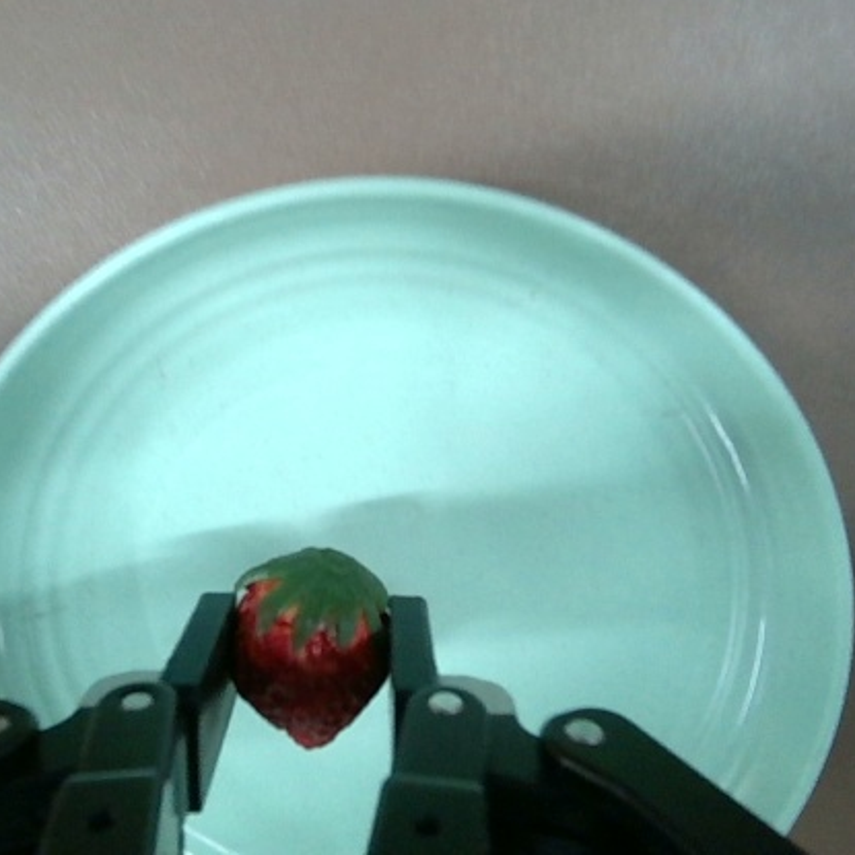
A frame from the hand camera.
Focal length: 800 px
Tell me which of the strawberry near <305, 643> and the plate near <561, 423> sits nearer to the lens.
strawberry
